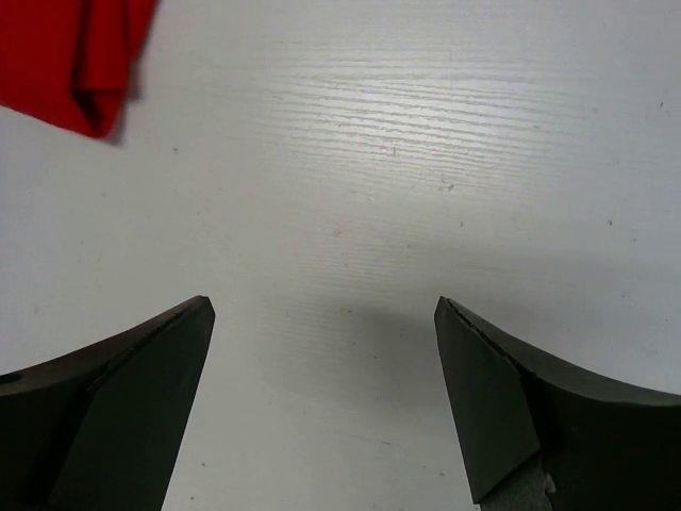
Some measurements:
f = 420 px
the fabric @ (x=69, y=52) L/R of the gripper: left
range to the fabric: 0.278 metres
